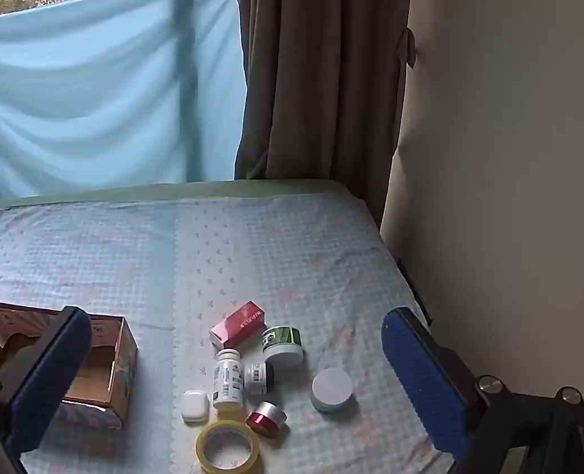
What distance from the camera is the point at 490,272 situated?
0.674 m

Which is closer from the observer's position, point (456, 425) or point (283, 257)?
point (456, 425)

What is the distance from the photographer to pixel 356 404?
547 mm

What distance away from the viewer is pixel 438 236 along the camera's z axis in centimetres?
87.2

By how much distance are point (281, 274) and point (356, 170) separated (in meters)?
0.518

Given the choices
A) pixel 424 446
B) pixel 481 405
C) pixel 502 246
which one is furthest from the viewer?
pixel 502 246

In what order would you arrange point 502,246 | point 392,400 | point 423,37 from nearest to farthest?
point 392,400 < point 502,246 < point 423,37

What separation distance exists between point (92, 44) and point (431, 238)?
47.08 inches

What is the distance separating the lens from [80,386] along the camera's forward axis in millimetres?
498

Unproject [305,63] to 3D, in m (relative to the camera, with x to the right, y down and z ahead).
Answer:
(0.048, -0.459, 0.833)

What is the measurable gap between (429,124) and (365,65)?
9.90 inches

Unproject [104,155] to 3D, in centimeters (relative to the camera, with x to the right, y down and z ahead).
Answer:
(-67.6, -29.5, 108.7)

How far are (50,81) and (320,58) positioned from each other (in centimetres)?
89.7

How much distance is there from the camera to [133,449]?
44.0 centimetres

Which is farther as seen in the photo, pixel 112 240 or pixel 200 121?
pixel 200 121

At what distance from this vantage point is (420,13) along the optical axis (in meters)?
0.755

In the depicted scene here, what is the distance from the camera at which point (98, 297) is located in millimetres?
658

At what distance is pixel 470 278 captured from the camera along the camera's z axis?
744 mm

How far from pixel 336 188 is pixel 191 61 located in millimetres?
618

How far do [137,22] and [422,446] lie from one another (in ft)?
4.240

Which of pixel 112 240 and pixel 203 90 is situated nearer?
pixel 112 240

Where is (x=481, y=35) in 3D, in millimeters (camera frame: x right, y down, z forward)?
(439, -421, 574)

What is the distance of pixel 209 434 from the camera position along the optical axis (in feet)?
1.523
